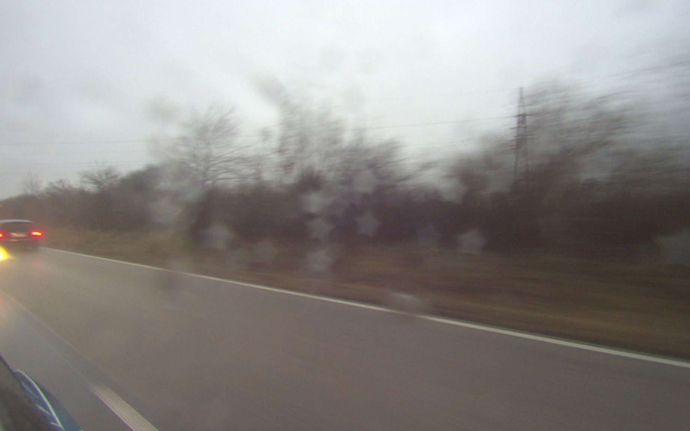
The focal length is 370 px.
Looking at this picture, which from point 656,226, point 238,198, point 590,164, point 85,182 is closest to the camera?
point 656,226

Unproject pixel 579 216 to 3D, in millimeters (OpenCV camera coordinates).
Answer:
(5224, 20, 8394)

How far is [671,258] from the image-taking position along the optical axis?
6944 millimetres

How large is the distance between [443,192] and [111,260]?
12.7 meters

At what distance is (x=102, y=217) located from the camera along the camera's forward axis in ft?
95.3

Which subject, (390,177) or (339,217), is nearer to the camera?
(390,177)

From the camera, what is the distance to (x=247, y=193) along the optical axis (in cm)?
1664

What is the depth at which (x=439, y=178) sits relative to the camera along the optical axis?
11962 millimetres

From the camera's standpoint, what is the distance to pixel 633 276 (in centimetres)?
689

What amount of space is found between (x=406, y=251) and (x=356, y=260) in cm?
152

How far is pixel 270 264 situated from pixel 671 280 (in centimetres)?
1036

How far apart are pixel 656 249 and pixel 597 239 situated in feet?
3.29

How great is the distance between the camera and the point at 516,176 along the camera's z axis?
956cm

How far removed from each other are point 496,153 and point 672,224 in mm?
3839

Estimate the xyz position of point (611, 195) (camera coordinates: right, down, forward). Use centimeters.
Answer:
(552, -40, 780)

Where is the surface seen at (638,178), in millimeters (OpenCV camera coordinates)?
(6142, -753, 7870)

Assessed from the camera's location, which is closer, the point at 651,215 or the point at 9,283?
the point at 651,215

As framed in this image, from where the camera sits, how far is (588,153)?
852cm

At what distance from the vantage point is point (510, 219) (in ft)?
31.3

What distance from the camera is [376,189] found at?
1200cm

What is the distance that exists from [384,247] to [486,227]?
2.94 meters

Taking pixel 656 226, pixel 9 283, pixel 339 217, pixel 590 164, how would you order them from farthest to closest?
pixel 339 217
pixel 9 283
pixel 590 164
pixel 656 226

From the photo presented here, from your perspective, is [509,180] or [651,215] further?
[509,180]
